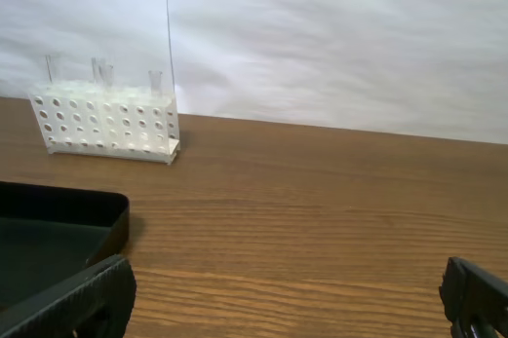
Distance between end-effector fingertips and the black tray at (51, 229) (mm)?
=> 342 mm
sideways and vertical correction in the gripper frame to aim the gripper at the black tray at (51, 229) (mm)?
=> left: 252 mm / down: 132 mm
